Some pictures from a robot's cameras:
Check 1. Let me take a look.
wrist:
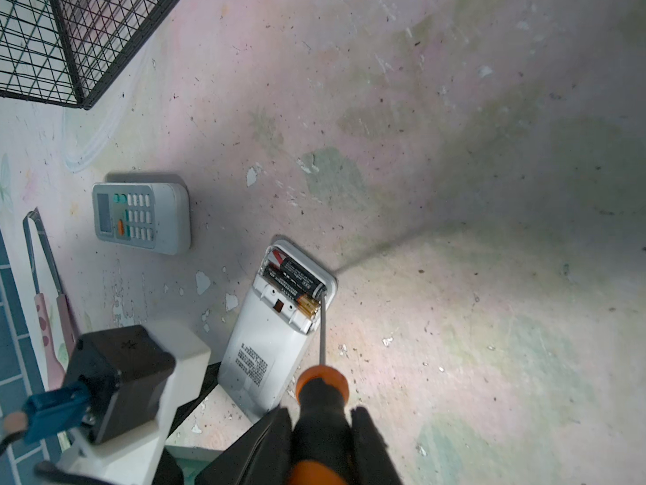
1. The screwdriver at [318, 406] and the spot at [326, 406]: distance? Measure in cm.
distance from the screwdriver at [318, 406] to the spot at [326, 406] is roughly 0.2 centimeters
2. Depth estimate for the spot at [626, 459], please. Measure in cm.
Measured from the camera, the spot at [626, 459] is 12.7 centimeters away.
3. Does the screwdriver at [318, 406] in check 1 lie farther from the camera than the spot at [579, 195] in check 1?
No.
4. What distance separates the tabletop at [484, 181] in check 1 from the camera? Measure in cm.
Looking through the camera, the tabletop at [484, 181] in check 1 is about 14.3 centimeters away.
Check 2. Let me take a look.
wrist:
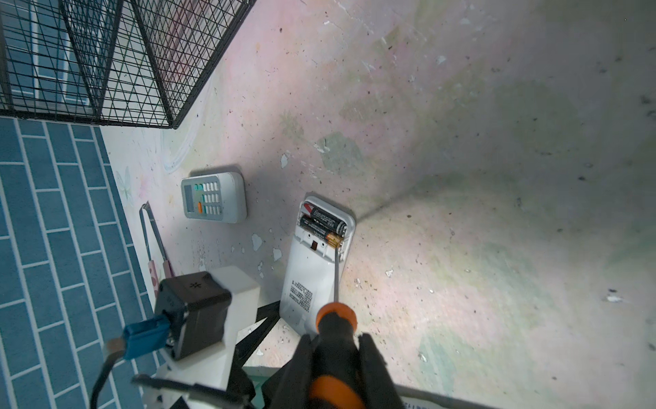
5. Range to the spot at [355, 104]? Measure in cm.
The spot at [355, 104] is at a depth of 17.4 centimeters.
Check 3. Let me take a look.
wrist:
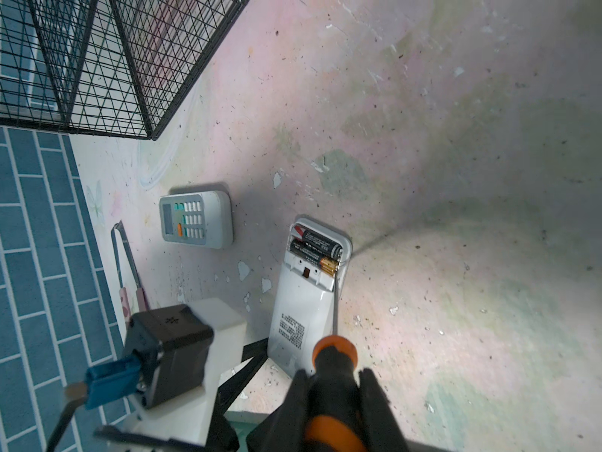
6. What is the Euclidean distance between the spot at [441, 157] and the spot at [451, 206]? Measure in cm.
The spot at [441, 157] and the spot at [451, 206] are 2.7 centimeters apart.
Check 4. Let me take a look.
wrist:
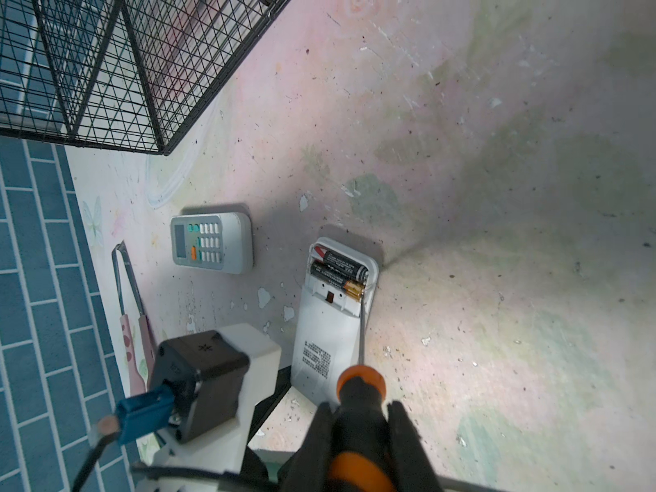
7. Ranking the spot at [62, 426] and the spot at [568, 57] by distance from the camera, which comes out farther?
When the spot at [62, 426] and the spot at [568, 57] are compared by camera distance, the farther is the spot at [62, 426].
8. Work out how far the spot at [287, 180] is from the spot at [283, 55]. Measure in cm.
distance from the spot at [287, 180] to the spot at [283, 55] is roughly 9.3 centimeters
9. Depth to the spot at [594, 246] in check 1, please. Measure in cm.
The spot at [594, 246] in check 1 sits 12.6 centimeters from the camera.
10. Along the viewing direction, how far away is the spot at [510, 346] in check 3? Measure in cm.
The camera depth at the spot at [510, 346] in check 3 is 12.2 centimeters.
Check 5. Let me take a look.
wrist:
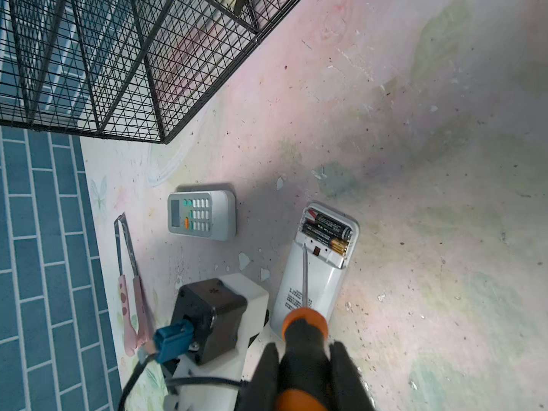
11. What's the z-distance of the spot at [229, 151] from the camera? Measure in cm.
The camera is separated from the spot at [229, 151] by 31.7 centimeters.
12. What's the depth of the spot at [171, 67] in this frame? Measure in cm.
Looking through the camera, the spot at [171, 67] is about 38.9 centimeters away.
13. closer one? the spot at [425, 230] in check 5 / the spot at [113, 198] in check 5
Of the spot at [425, 230] in check 5 and the spot at [113, 198] in check 5, the camera is closer to the spot at [425, 230] in check 5.
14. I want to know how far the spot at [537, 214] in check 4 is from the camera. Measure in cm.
The camera is separated from the spot at [537, 214] in check 4 by 13.3 centimeters.
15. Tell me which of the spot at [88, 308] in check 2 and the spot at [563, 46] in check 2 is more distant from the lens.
Checking the spot at [88, 308] in check 2 against the spot at [563, 46] in check 2, the farther from the camera turns out to be the spot at [88, 308] in check 2.
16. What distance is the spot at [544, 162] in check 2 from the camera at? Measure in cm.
The distance from the camera to the spot at [544, 162] in check 2 is 11.9 centimeters.
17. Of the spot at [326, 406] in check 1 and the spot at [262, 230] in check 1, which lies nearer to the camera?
Measured from the camera, the closer of the spot at [326, 406] in check 1 and the spot at [262, 230] in check 1 is the spot at [326, 406] in check 1.
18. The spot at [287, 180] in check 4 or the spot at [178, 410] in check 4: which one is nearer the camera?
Comparing the spot at [287, 180] in check 4 and the spot at [178, 410] in check 4, the smaller distance from the camera belongs to the spot at [178, 410] in check 4.
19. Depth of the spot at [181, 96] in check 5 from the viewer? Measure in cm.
The spot at [181, 96] in check 5 appears at a camera distance of 38.1 centimeters.
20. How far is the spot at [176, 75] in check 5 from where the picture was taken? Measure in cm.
From where the picture was taken, the spot at [176, 75] in check 5 is about 38.3 centimeters away.
